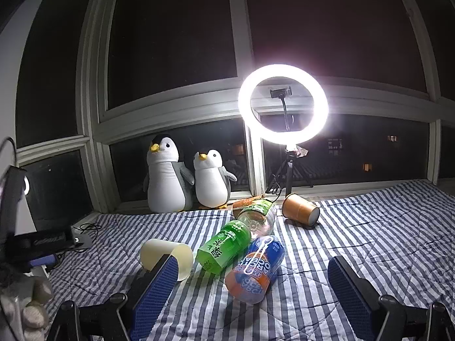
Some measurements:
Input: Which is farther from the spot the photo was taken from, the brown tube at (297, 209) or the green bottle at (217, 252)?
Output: brown tube
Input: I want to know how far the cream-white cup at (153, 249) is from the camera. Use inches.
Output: 14.1
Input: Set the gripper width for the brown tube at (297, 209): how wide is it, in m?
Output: 0.061
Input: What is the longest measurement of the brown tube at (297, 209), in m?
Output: 0.102
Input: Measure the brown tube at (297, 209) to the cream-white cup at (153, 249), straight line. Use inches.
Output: 14.1
